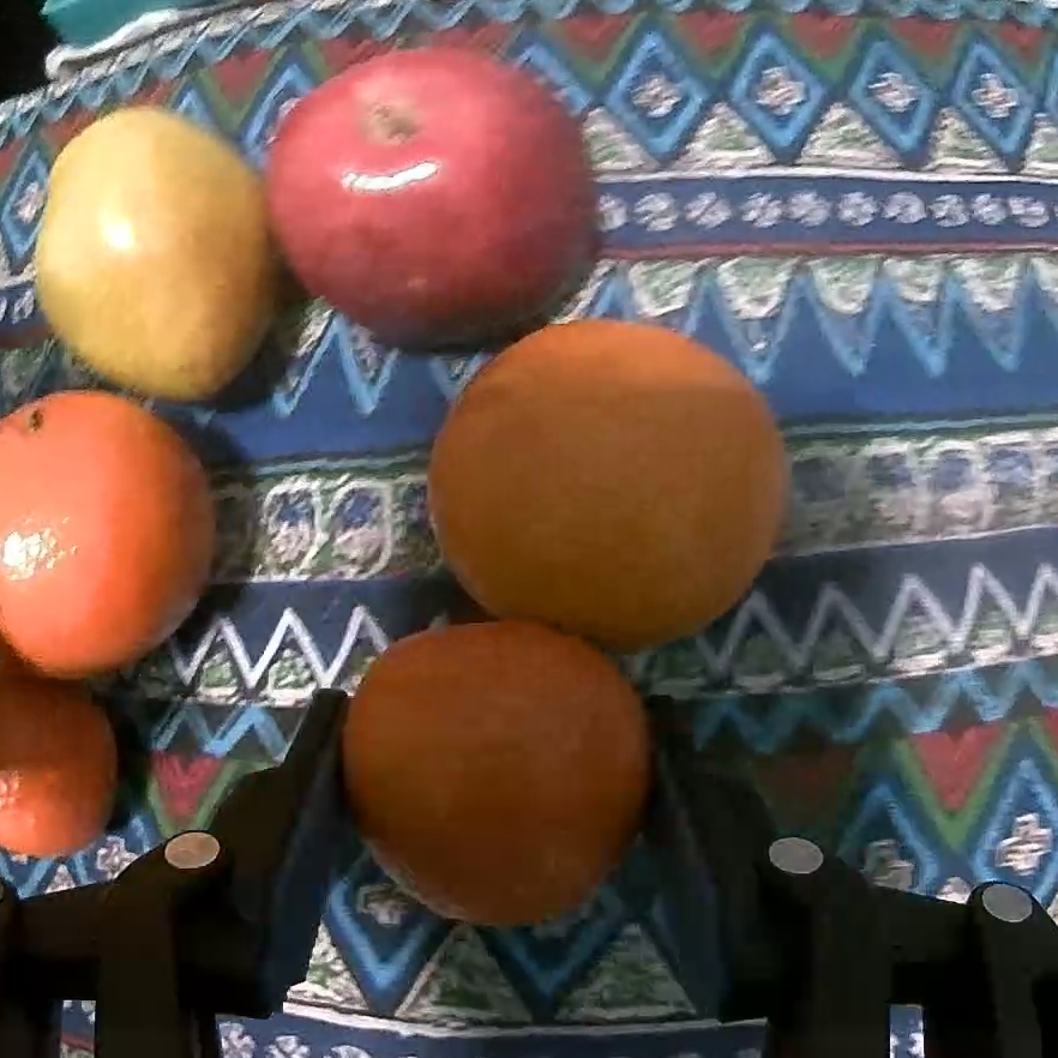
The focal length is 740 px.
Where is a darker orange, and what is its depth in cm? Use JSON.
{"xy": [497, 771], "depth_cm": 8.8}
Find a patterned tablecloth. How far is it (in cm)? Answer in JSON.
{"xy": [1003, 329], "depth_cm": 15.4}
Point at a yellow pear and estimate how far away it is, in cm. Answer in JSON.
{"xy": [152, 251], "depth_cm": 14.1}
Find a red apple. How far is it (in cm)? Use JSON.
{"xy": [428, 196], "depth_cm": 13.2}
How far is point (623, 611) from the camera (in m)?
0.115
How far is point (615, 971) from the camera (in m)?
0.133
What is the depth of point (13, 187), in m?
0.209
